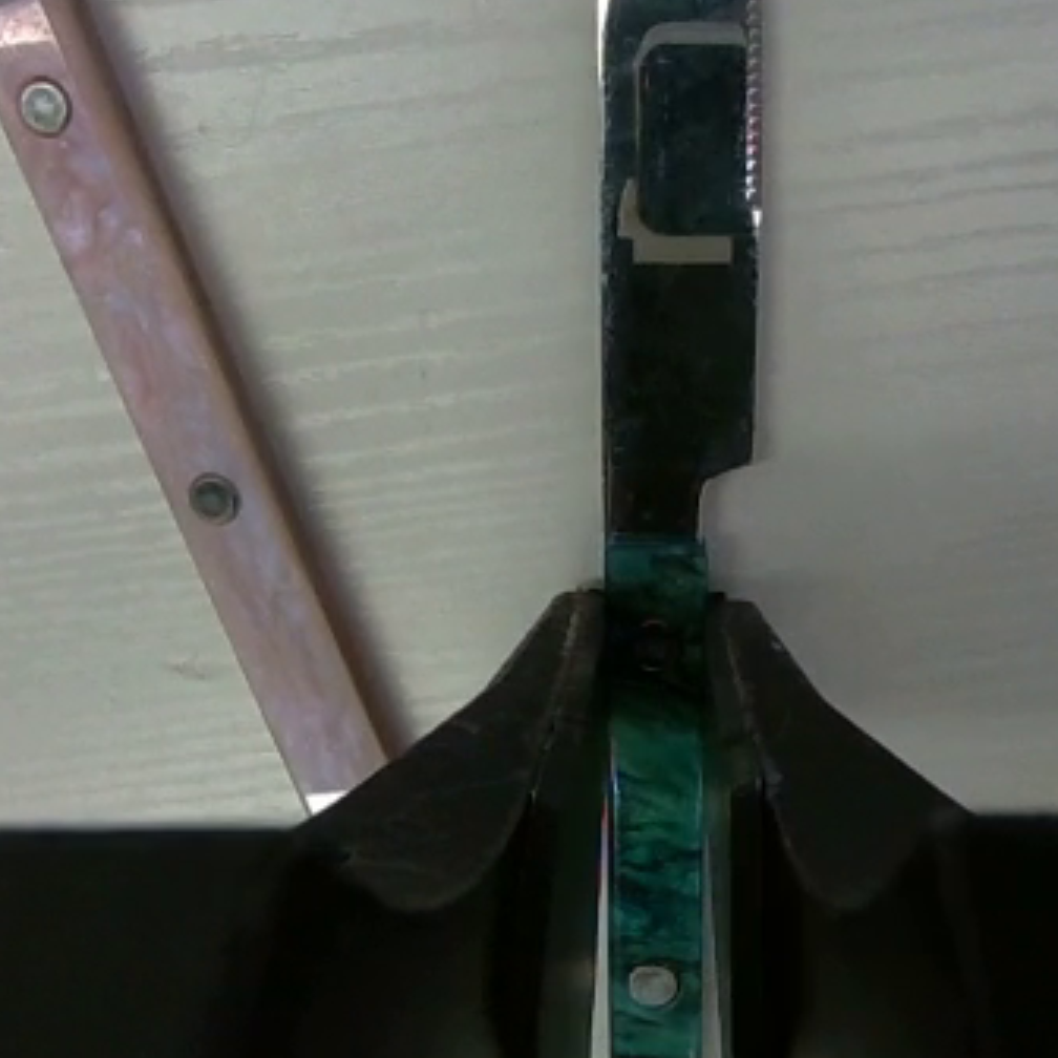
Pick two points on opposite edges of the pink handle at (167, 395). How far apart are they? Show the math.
Real size ~ 1.3 cm
Opposite edges: (131, 412), (229, 369)
Apparent size = sqrt((229 - 131)**2 + (412 - 369)**2) = 107 px
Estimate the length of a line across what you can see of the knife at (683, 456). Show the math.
Real size ~ 1.6 cm
Opposite edges: (606, 456), (747, 456)
Apparent size = 747 - 606 = 141 px
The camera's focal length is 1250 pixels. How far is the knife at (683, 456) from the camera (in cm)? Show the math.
Depth = focal length * real size / apparent size = 1250 * 1.6 / 141 = 14.2 cm
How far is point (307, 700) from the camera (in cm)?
14.8
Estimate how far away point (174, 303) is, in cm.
13.7
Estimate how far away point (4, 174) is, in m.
0.139
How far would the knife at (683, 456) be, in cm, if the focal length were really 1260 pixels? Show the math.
Depth = focal length * real size / apparent size = 1260 * 1.6 / 141 = 14.3 cm
